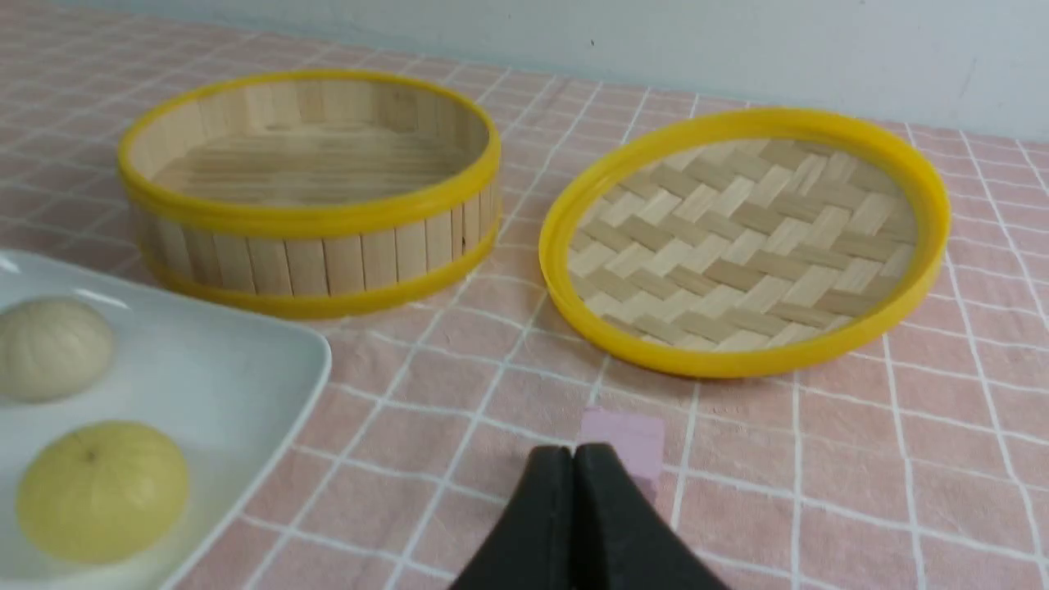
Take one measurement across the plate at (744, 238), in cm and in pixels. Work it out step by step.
Physical size ≈ 21.7 cm
Opposite edges: (541, 266), (949, 221)
Size in the image = sqrt((949 - 541)^2 + (266 - 221)^2) = 410 px
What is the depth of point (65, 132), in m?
0.591
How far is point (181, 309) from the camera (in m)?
0.378
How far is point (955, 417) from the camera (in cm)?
36.5
